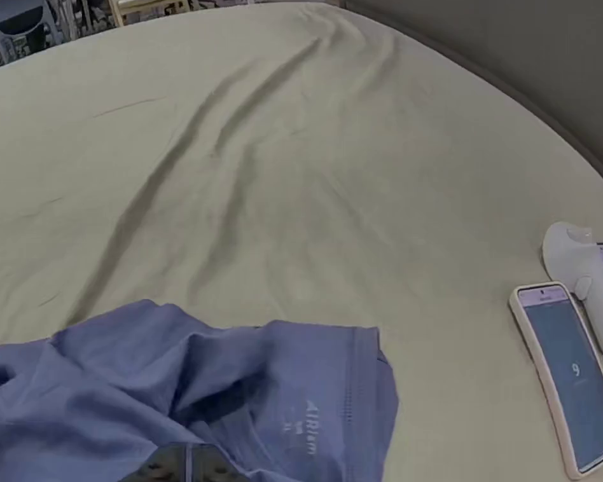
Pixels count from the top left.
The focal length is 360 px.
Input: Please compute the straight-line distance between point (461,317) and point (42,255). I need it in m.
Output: Around 0.366 meters.
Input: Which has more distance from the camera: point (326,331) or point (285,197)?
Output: Point (285,197).
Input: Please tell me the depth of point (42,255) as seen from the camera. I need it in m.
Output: Around 0.275 meters.
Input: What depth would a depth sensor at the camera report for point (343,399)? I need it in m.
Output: Around 0.169 meters.
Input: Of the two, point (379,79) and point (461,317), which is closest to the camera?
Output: Point (461,317).
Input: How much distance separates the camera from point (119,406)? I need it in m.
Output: Around 0.139 meters.
